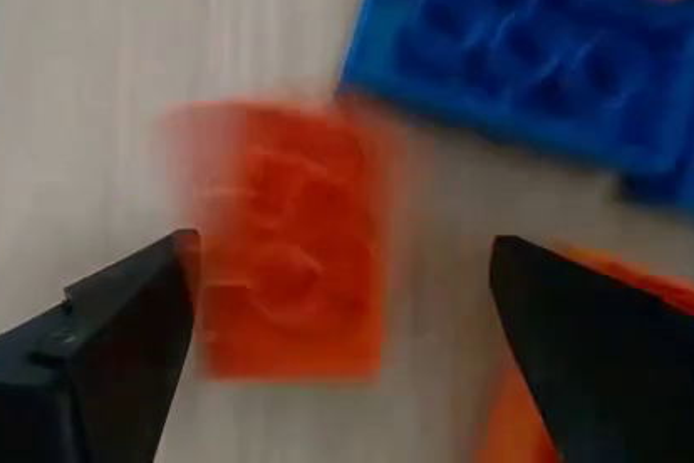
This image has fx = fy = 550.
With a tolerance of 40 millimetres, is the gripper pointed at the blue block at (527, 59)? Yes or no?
No.
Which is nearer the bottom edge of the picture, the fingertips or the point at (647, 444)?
The point at (647, 444).
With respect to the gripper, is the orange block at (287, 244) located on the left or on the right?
Left.
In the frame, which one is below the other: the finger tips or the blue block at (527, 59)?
The finger tips.
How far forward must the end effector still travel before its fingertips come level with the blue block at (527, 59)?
Around 0.7 centimetres.
